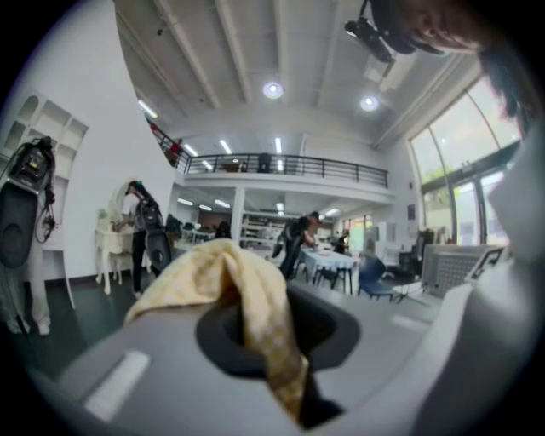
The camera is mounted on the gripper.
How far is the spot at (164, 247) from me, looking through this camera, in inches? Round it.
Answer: Approximately 47 in.
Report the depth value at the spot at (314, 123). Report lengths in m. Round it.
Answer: The camera is 3.96 m from the spot at (314, 123).
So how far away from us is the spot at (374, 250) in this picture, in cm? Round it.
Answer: The spot at (374, 250) sits about 374 cm away.
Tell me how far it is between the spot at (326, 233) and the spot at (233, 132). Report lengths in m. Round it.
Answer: Somewhere around 5.95 m.
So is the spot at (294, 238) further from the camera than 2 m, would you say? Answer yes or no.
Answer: no
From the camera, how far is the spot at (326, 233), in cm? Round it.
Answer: Somewhere near 589 cm.
